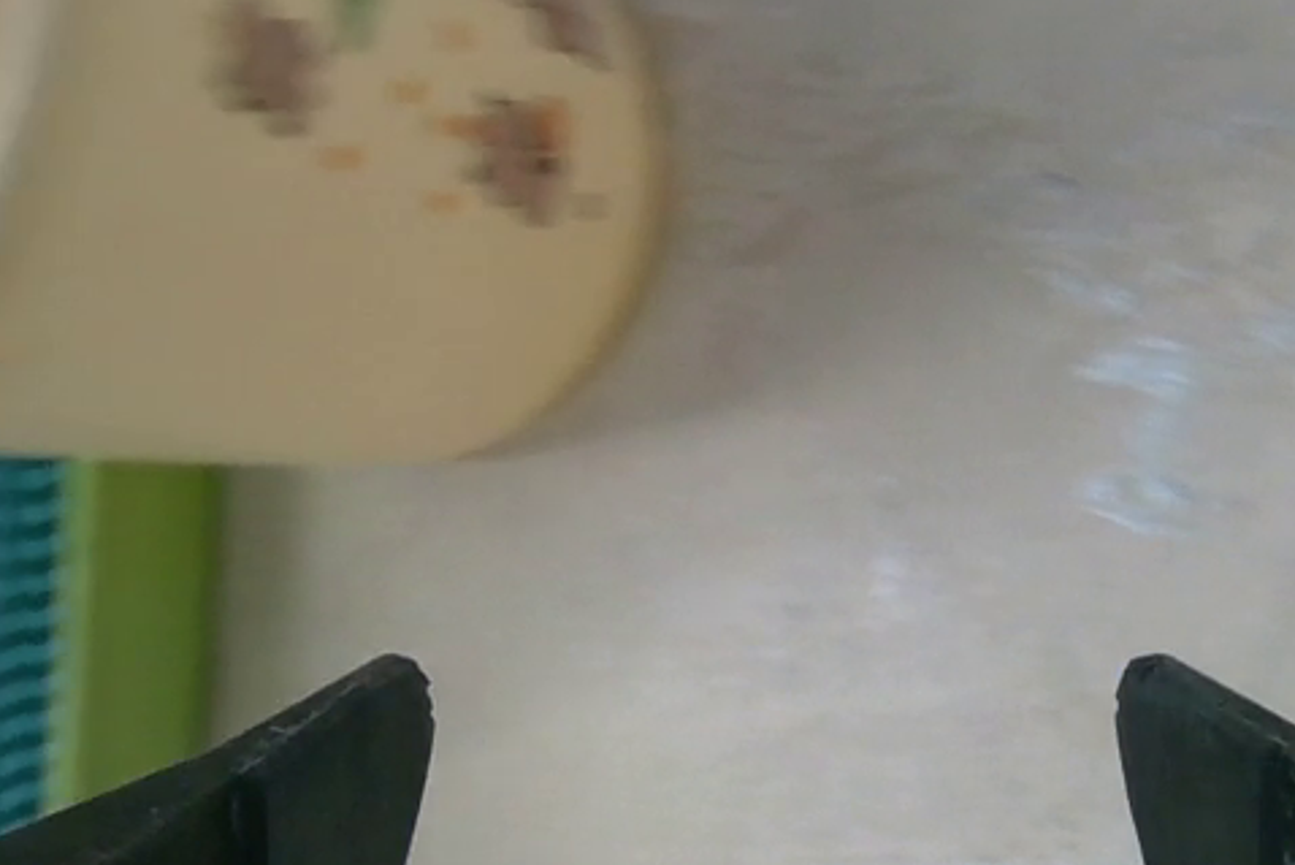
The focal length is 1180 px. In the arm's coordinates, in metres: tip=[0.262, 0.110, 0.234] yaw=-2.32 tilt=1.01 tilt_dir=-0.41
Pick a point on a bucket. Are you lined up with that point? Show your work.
Bucket: at (185, 183)
Spot straight below the gripper: (1136, 625)
Offset right in the image ≈ -0.158 m
Offset up in the image ≈ 0.098 m
Image right, in the arm's axes = (cos(yaw), sin(yaw)) = (cos(-2.32), sin(-2.32)) = (-0.681, -0.732)
Image up, in the arm's axes = (-sin(yaw), cos(yaw)) = (0.732, -0.681)
Move = offset right * image right + offset up * image up = -0.158 * (-0.681, -0.732) + 0.098 * (0.732, -0.681) = (0.179, 0.049) m
Target = tip + move = (0.262, 0.110) + (0.179, 0.049) = (0.441, 0.159) m
Length of the move = sqrt(0.179^2 + 0.049^2) = 0.186 m
Lined up (within 0.02 m)? 0.186 >= 0.02, so no
